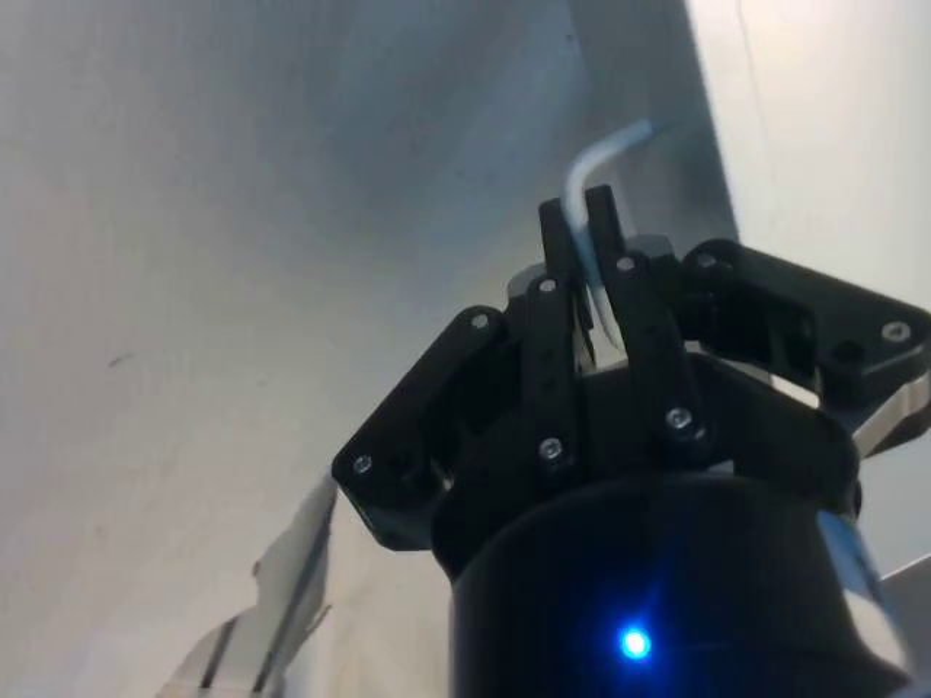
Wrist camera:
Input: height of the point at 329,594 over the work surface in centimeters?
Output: 2.5 cm
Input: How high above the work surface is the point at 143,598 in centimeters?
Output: 0.0 cm
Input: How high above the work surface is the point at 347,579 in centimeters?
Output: 1.7 cm
